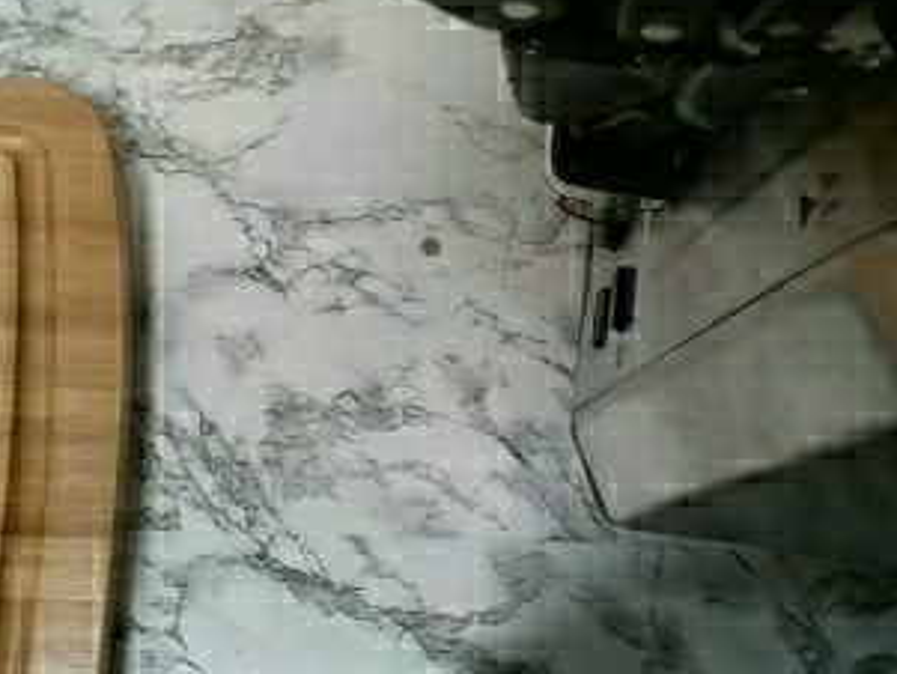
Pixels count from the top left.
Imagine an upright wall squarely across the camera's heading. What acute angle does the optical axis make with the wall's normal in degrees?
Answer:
73 deg
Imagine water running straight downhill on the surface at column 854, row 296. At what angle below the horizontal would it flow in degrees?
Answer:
80 deg
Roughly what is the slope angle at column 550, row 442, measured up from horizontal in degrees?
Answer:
0 deg
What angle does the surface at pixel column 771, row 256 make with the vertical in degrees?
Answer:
2 deg
